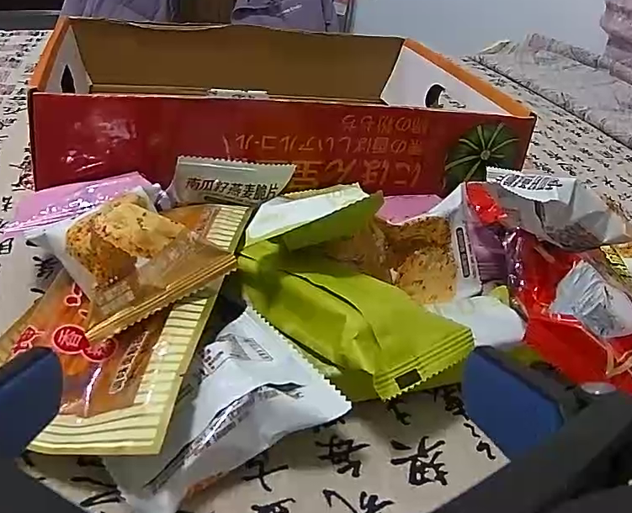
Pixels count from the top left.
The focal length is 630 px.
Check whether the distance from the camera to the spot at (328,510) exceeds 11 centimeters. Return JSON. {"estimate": true}
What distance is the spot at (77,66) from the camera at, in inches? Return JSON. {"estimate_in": 18.7}
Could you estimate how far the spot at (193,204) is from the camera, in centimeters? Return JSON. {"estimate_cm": 30.5}
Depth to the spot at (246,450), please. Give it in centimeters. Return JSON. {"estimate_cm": 19.9}
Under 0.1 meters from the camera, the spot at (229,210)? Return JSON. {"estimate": false}
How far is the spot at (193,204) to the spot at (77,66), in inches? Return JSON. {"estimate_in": 10.0}
